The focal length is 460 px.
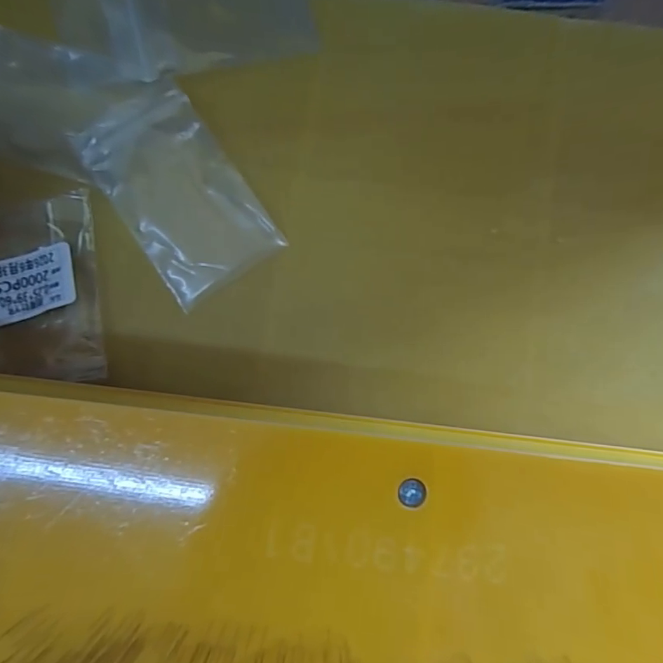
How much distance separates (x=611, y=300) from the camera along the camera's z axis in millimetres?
137

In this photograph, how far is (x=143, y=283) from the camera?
144 mm

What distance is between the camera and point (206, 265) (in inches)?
5.63

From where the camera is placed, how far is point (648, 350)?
0.136m

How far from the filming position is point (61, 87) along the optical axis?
149mm

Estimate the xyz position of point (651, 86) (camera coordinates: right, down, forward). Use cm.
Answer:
(10.1, -7.7, 14.0)

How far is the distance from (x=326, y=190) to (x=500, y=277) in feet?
0.199

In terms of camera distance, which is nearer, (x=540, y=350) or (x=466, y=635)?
(x=466, y=635)

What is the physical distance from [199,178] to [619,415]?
146 mm

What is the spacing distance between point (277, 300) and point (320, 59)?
8.0cm

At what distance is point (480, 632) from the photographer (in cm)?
8.8

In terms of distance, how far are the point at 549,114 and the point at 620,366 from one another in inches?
3.21

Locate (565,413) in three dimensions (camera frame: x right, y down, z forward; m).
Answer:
(0.070, 0.024, 0.136)

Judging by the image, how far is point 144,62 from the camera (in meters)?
0.144

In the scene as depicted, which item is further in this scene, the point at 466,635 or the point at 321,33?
the point at 321,33

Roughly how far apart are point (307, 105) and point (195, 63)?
0.125 ft

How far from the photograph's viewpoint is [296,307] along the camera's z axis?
0.465 ft

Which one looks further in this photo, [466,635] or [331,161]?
[331,161]

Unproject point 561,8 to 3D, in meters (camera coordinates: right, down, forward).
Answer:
(0.077, -0.109, 0.148)

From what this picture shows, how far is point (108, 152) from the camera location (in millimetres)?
144

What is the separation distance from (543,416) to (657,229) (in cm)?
6.8
